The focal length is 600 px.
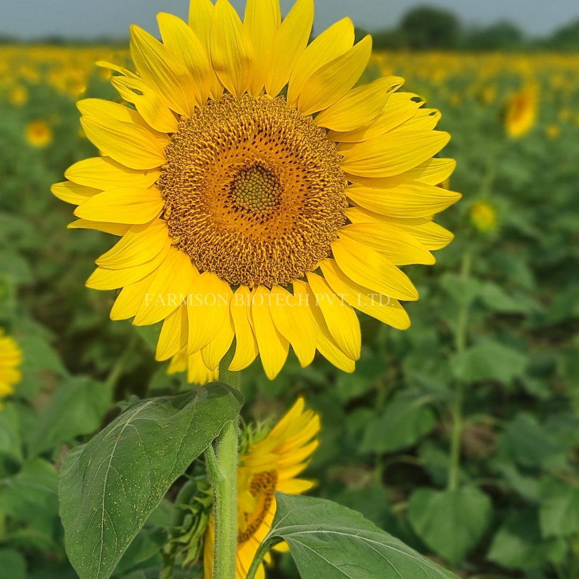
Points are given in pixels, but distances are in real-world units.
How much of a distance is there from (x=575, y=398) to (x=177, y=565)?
2575 mm

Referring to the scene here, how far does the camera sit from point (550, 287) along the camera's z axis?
18.4ft

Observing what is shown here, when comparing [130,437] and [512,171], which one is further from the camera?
[512,171]

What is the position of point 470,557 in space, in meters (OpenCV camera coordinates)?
(0.99, 1.46, 3.29)

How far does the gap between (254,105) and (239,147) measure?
8cm

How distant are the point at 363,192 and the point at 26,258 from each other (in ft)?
17.6

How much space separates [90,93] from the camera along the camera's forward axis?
2.97 m

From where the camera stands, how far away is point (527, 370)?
3572 mm

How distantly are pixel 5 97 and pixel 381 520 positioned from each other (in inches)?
449

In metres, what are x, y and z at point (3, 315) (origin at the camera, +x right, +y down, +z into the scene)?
(-1.47, 0.13, 3.10)

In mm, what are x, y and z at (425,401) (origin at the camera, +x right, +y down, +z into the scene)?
(635, 525, 2820)

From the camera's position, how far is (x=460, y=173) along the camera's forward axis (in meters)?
5.65

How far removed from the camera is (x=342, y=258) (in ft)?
3.78

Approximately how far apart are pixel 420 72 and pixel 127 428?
47.2ft

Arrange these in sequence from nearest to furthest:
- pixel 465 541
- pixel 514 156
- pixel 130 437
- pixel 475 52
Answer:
pixel 130 437 → pixel 465 541 → pixel 514 156 → pixel 475 52

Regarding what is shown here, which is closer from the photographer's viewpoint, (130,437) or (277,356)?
(130,437)

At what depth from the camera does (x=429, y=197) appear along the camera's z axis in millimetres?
1079

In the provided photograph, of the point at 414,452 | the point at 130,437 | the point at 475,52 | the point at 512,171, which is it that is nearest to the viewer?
the point at 130,437

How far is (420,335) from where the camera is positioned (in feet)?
11.0

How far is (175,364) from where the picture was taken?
136cm

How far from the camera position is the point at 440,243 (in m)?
1.11

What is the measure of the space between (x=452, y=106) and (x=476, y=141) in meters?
3.06

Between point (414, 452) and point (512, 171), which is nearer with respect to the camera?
point (414, 452)
